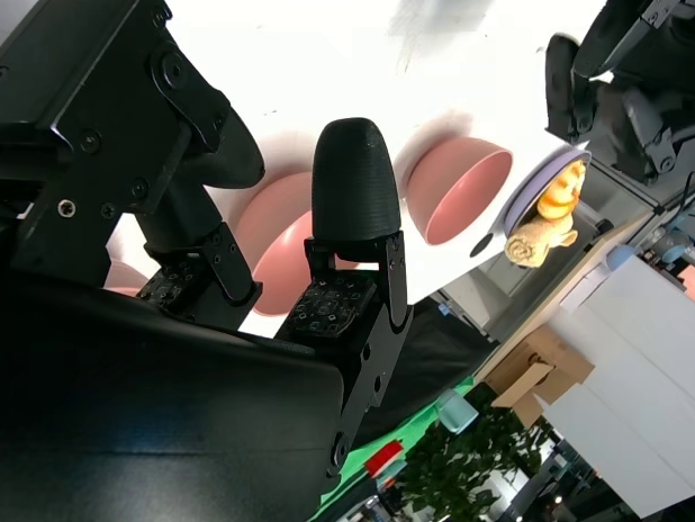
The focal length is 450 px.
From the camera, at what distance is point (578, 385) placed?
232.1 cm

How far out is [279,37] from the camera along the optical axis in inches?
9.41

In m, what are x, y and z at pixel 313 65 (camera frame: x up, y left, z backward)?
(0.118, 0.021, -0.268)

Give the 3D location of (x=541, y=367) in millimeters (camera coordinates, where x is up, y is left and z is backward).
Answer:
(-540, -985, -2221)

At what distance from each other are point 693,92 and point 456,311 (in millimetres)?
1027

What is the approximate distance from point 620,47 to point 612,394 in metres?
2.481

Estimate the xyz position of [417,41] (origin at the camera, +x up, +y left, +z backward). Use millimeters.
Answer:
(156, -50, -313)

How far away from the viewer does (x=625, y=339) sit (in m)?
2.156

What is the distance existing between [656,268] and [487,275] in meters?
0.852

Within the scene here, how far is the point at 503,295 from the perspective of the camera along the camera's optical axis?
2.218 metres

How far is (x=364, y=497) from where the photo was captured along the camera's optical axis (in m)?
1.442

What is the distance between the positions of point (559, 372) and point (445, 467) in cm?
183.0

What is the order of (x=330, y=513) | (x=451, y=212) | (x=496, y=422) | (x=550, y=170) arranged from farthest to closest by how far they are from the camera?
1. (x=496, y=422)
2. (x=330, y=513)
3. (x=550, y=170)
4. (x=451, y=212)

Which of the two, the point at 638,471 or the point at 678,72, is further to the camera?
the point at 638,471

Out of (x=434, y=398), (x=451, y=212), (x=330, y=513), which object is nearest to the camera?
(x=451, y=212)

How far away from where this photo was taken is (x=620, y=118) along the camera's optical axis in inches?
8.98

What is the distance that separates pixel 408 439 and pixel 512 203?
2.427ft

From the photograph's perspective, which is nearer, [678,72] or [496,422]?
[678,72]

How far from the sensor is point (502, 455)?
374.0 cm

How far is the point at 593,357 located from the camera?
225.6 centimetres

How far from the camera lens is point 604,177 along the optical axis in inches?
88.49

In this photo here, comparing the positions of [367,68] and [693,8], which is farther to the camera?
[367,68]

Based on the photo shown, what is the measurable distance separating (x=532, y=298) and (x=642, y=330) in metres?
0.581
